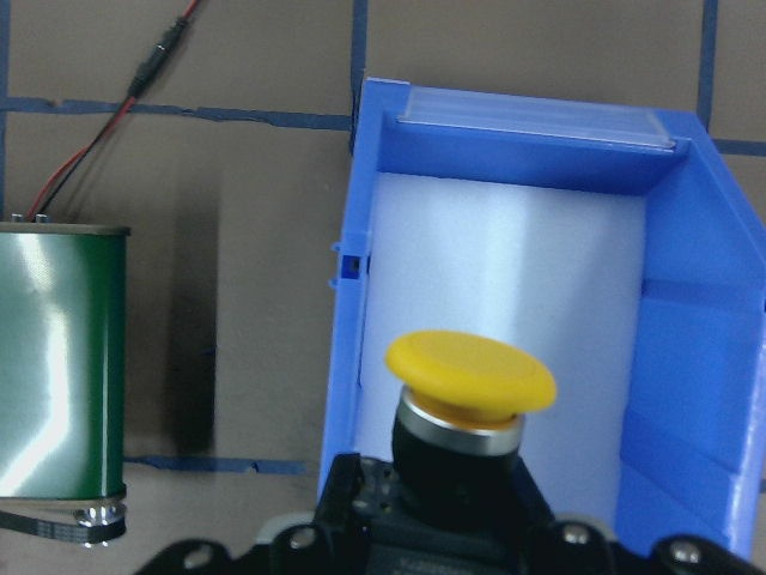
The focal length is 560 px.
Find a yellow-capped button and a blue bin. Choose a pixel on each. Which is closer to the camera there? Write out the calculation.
Yellow-capped button: at (472, 380), depth ≈ 13.6 cm
Blue bin: at (687, 430), depth ≈ 30.1 cm
Compare the depths: 13.6 < 30.1
Closer: yellow-capped button
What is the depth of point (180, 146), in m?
0.375
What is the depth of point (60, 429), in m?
0.311
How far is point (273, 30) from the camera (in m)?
0.372
